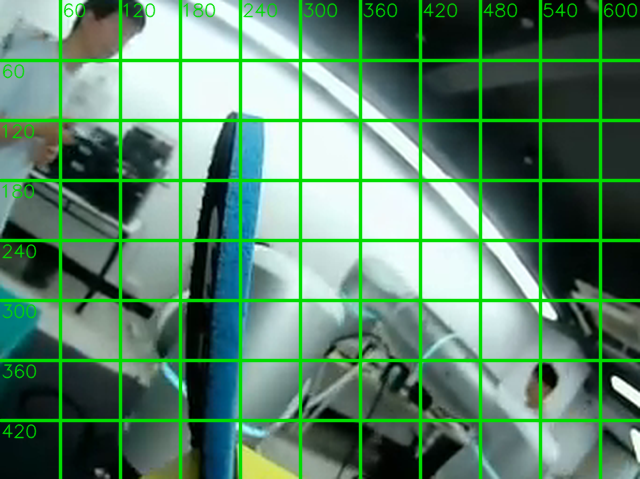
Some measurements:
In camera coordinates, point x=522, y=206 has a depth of 12.1ft.
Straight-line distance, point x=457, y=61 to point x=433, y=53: 1.3ft.
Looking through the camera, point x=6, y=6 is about 7.3ft away.
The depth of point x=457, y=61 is 8.0ft.
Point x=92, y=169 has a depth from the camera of 7.9ft.
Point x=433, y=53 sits 9.1ft from the camera.
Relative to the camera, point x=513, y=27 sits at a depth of 6.9ft.
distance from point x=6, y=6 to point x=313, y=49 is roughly 8.9ft
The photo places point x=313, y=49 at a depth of 8.8ft.
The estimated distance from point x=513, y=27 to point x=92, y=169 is 9.9ft.
